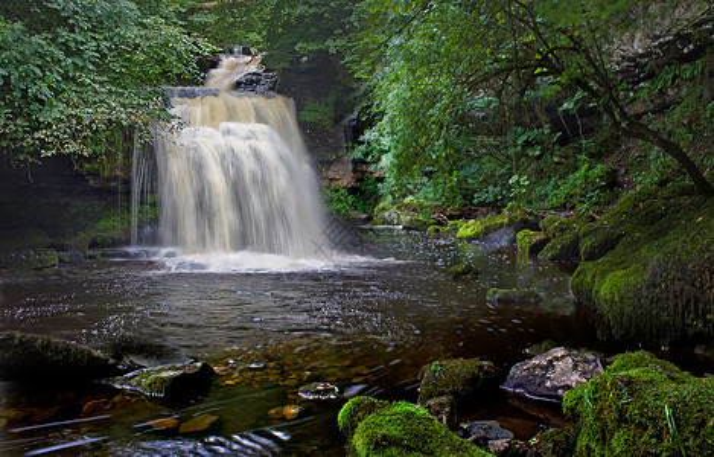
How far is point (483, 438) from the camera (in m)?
2.648
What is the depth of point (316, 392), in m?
3.387
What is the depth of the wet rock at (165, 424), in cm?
291.6
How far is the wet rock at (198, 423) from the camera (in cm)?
293.4
